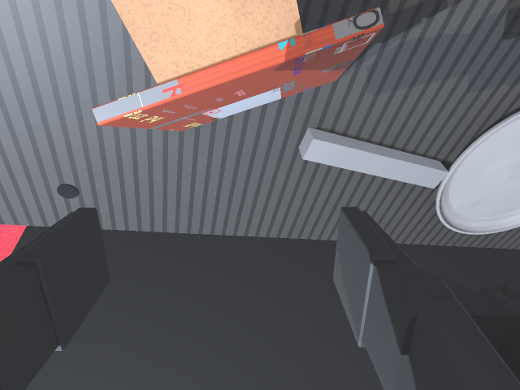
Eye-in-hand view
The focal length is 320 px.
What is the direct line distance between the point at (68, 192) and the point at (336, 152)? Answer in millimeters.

271

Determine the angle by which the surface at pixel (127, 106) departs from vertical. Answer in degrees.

55

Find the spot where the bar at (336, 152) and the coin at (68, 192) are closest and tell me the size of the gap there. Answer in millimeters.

229

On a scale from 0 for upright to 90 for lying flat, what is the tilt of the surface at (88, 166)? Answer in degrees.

90

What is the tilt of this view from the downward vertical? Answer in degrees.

44

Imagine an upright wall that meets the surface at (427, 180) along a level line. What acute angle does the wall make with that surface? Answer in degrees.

90

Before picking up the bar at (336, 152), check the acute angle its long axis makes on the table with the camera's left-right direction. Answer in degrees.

19

